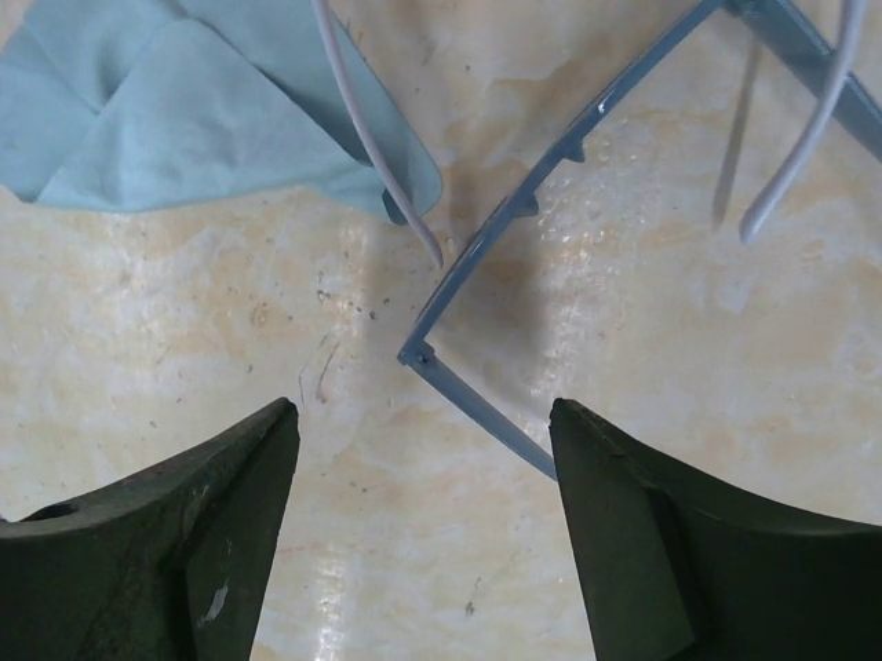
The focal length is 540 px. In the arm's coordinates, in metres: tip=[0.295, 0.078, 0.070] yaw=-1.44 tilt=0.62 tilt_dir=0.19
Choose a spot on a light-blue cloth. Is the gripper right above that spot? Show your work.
Light-blue cloth: pixel (142, 103)
Going straight down, the gripper lands at: (435, 349)
Gap right in the picture ~ -0.099 m
Gap up in the picture ~ 0.087 m
Picture right, in the arm's axes = (cos(yaw), sin(yaw)) = (cos(-1.44), sin(-1.44)) = (0.130, -0.991)
Picture up, in the arm's axes = (-sin(yaw), cos(yaw)) = (0.991, 0.130)
Move = gap right * picture right + gap up * picture up = -0.099 * (0.130, -0.991) + 0.087 * (0.991, 0.130) = (0.073, 0.109) m
Target = tip + move = (0.295, 0.078) + (0.073, 0.109) = (0.368, 0.187) m
Distance to move = sqrt(0.073**2 + 0.109**2) = 0.131 m
Lined up (within 0.02 m)? 0.131 >= 0.02, so no
